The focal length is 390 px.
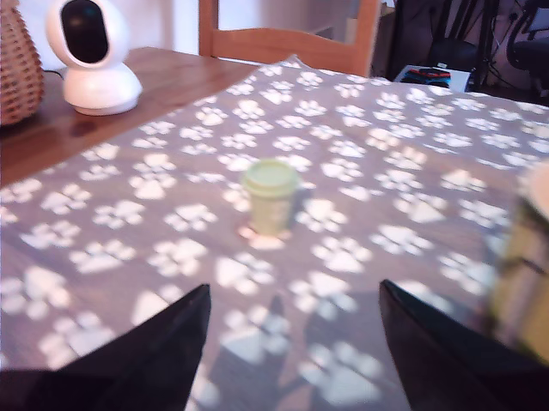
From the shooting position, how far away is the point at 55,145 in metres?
0.361

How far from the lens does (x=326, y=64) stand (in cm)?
65.4

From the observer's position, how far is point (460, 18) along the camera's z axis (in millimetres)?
2319

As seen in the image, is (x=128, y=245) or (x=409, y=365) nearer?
(x=409, y=365)

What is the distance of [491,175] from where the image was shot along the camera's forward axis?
1.018 feet

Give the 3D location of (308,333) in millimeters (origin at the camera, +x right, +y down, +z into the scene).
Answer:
(17, 63, 191)

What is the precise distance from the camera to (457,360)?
83mm

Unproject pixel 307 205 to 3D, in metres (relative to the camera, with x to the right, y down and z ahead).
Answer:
(0.023, 0.000, 0.279)

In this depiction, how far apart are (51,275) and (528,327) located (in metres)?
0.236

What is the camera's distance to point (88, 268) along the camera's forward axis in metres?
0.226

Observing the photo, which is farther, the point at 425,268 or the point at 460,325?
the point at 425,268

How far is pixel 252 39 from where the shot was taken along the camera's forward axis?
68.9 centimetres

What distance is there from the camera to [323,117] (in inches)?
16.58

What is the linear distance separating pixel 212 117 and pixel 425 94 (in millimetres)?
261

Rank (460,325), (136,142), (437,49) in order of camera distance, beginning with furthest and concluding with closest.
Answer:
(437,49) → (136,142) → (460,325)

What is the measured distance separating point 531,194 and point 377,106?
0.315 metres

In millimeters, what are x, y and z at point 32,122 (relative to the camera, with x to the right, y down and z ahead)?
(-248, -86, 403)

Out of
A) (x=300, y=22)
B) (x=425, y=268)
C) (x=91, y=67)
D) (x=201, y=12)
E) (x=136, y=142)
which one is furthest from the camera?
(x=300, y=22)

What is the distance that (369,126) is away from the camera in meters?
0.388

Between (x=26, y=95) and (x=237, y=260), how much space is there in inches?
11.64

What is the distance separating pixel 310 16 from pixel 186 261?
116.3 cm

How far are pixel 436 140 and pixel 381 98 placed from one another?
11.0cm

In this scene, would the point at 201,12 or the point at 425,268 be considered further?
the point at 201,12
